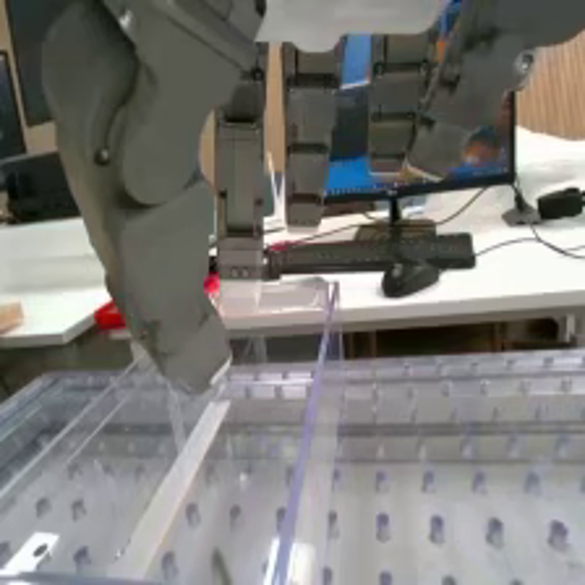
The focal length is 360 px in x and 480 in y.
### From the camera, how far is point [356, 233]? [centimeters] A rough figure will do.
Estimated at 96 cm.

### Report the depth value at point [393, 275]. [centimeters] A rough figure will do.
Maybe 59 cm.

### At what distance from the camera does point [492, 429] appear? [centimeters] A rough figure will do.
Depth: 21 cm.

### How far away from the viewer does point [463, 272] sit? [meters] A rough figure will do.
It's about 0.63 m away.

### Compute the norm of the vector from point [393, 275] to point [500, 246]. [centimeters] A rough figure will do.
About 29 cm apart.

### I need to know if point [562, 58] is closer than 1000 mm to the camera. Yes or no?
No.

